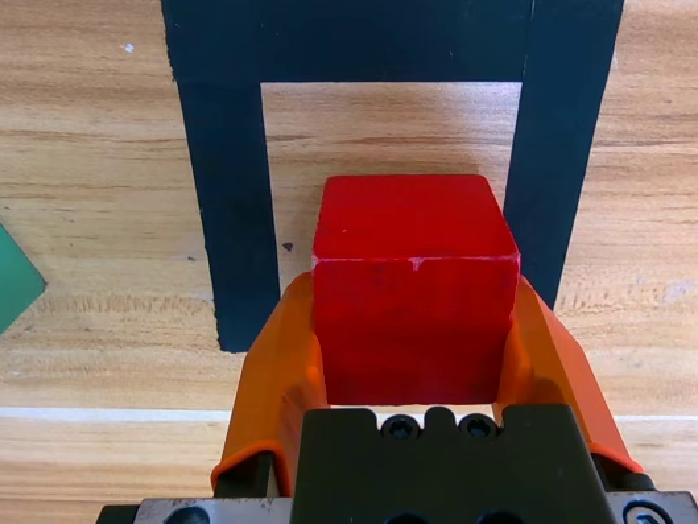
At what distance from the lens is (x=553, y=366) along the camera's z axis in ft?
0.32

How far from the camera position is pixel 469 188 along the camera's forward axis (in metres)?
0.12

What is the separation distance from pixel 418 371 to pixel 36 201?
0.11m

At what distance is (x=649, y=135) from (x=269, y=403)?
11.1 cm

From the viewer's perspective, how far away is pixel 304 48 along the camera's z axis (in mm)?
120

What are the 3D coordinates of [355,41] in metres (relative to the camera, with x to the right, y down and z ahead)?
(0.002, -0.051, 0.118)

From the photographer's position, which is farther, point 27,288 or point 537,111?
point 27,288

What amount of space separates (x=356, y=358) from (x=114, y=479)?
0.14m

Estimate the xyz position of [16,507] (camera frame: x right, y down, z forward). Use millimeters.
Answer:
(-133, 99, 213)

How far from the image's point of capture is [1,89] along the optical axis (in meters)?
0.13

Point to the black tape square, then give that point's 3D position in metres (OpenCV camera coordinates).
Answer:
[236,176], at (-0.029, -0.022, 0.137)

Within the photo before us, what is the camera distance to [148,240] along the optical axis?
0.485 ft

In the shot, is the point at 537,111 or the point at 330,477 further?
the point at 537,111

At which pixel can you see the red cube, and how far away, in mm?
[413, 288], 103 mm

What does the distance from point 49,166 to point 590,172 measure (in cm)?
14.1

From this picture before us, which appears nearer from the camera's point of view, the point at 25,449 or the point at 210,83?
the point at 210,83

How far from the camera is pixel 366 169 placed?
13.4cm

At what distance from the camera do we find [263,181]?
13.7 cm

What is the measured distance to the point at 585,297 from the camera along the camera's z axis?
15.1 centimetres
